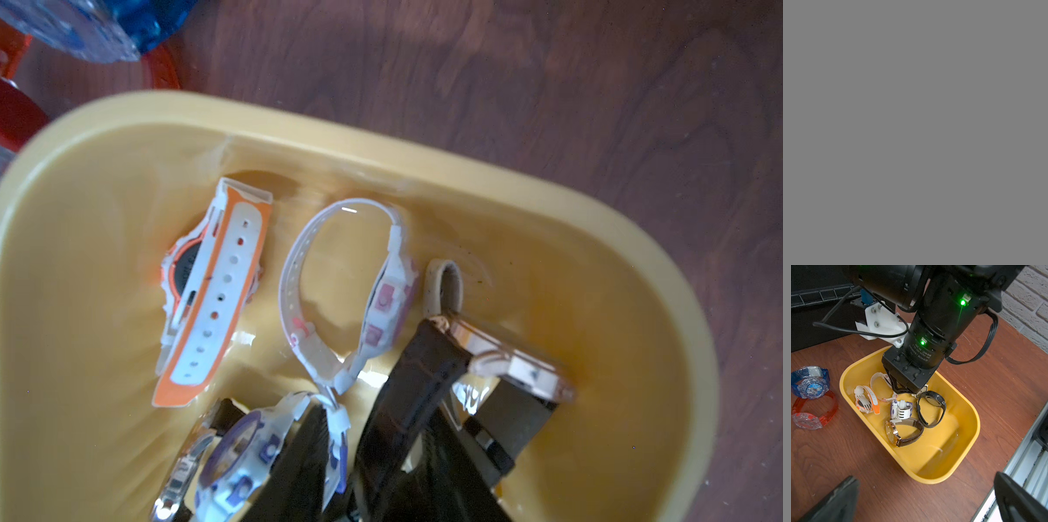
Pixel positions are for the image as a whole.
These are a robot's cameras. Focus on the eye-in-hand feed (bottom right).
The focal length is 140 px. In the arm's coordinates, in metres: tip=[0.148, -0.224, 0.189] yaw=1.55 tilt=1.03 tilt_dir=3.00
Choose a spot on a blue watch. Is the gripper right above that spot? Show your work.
Blue watch: pixel (811, 385)
Going straight down, the gripper lands at: (907, 484)
Offset right in the picture: about -0.179 m
Offset up in the picture: about 0.136 m
Picture right, in the arm's axes = (cos(yaw), sin(yaw)) = (cos(1.55), sin(1.55)) = (0.021, 1.000)
Picture up, in the arm's axes = (-sin(yaw), cos(yaw)) = (-1.000, 0.021)
Move = offset right * picture right + offset up * picture up = -0.179 * (0.021, 1.000) + 0.136 * (-1.000, 0.021) = (-0.140, -0.176) m
Goal = tip + move = (0.148, -0.224) + (-0.140, -0.176) = (0.008, -0.400) m
Length of the move = sqrt((-0.140)^2 + (-0.176)^2) = 0.225 m
Lined up (within 0.02 m)? 0.225 >= 0.02, so no
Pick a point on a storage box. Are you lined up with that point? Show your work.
Storage box: pixel (934, 478)
Going straight down, the gripper lands at: (907, 484)
Offset right in the picture: about 0.034 m
Offset up in the picture: about 0.007 m
Picture right, in the arm's axes = (cos(yaw), sin(yaw)) = (cos(1.55), sin(1.55)) = (0.021, 1.000)
Picture up, in the arm's axes = (-sin(yaw), cos(yaw)) = (-1.000, 0.021)
Move = offset right * picture right + offset up * picture up = 0.034 * (0.021, 1.000) + 0.007 * (-1.000, 0.021) = (-0.006, 0.034) m
Goal = tip + move = (0.148, -0.224) + (-0.006, 0.034) = (0.142, -0.190) m
Length of the move = sqrt((-0.006)^2 + 0.034^2) = 0.035 m
Lined up (within 0.02 m)? 0.035 >= 0.02, so no
